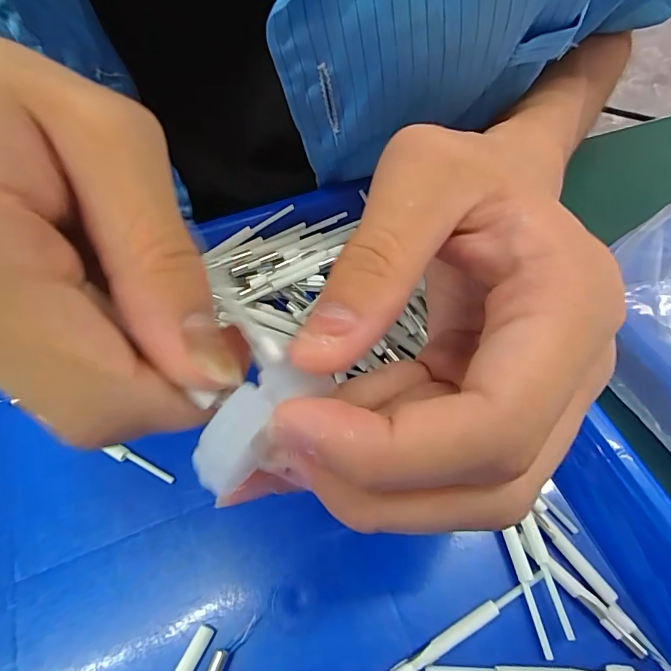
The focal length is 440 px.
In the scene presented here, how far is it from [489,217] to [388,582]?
0.12 meters

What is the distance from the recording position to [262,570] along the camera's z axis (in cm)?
15.7

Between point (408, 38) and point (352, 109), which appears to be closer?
point (408, 38)

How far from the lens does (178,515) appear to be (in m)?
0.17

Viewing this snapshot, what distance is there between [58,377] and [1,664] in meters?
0.13

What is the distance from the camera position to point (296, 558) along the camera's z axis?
15.9cm

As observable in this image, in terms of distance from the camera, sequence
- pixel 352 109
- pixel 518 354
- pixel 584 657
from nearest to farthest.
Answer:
pixel 518 354 → pixel 584 657 → pixel 352 109

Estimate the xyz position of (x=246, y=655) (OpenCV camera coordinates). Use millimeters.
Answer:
(-29, 105, 143)

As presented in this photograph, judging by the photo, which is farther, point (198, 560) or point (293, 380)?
point (198, 560)

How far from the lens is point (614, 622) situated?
0.14 metres

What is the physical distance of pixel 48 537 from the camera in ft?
0.54

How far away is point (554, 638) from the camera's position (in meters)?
0.14

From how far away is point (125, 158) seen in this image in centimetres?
9.8

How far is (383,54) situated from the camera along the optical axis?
149mm

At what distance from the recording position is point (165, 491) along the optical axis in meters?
0.17

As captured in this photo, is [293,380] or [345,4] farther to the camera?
[345,4]

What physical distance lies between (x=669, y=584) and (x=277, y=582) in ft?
0.42

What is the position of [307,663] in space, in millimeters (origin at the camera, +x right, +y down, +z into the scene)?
(-9, 107, 142)

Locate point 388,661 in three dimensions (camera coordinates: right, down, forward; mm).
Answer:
(17, 105, 140)

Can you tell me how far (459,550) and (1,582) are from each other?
16.4cm

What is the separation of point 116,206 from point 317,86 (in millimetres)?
97

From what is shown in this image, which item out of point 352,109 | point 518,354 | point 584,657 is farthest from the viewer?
point 352,109
